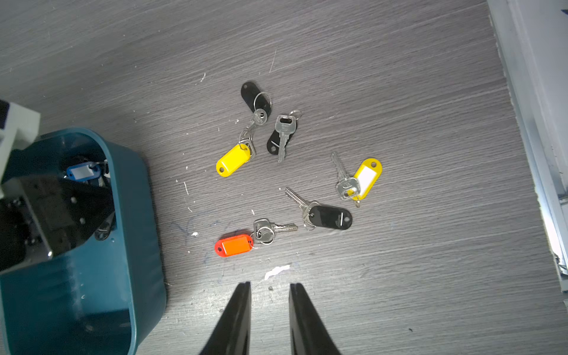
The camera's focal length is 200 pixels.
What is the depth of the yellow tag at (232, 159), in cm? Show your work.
Actual span ≈ 5.0 cm
Edges: (217, 172), (249, 147)
Apparent span = √((249 − 217)² + (172 − 147)²) = 41 px
Depth = focal length × actual span ÷ apparent span = 200 × 5.0 ÷ 41 = 24.4 cm
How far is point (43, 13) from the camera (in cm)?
31.4
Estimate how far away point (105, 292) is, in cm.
27.2
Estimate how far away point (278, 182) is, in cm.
24.5
